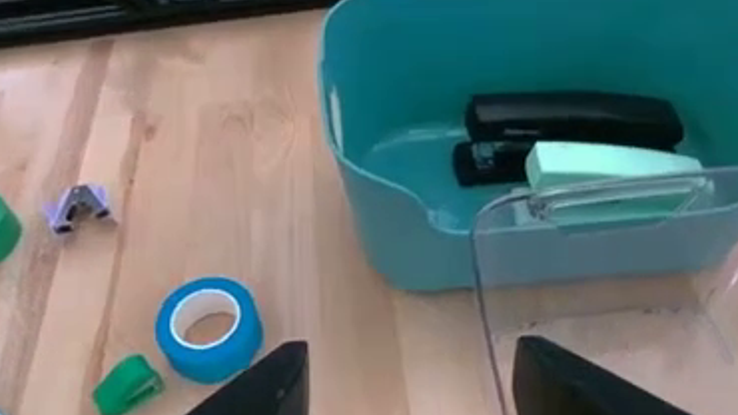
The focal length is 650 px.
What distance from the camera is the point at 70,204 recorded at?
0.47 m

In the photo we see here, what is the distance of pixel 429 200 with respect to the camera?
0.47m

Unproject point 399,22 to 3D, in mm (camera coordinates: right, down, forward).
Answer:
(21, -126, 454)

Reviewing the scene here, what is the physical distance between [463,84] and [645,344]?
0.735 ft

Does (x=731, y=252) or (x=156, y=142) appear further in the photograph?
(x=156, y=142)

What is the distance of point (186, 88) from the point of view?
0.58m

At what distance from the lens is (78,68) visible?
1.999 feet

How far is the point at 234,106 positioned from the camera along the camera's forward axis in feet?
1.83

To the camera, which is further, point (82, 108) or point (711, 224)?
point (82, 108)

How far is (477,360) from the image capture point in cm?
38.4

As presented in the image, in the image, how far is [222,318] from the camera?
40.2 cm

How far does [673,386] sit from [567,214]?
118mm

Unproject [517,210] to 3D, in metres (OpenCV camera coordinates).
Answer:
(0.080, 0.002, 0.352)

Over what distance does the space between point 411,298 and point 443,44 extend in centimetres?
18.4

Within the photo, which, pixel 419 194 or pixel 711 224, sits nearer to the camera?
pixel 711 224

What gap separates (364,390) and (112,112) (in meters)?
0.35

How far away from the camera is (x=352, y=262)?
43.8 cm

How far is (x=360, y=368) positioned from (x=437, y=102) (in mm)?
218

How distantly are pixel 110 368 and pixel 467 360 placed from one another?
0.728 feet

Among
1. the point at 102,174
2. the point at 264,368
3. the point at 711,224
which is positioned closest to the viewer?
the point at 264,368

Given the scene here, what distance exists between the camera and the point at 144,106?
22.22 inches

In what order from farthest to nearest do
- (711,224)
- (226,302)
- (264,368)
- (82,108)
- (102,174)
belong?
(82,108), (102,174), (226,302), (711,224), (264,368)

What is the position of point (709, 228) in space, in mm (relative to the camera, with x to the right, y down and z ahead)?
(189, 12, 363)
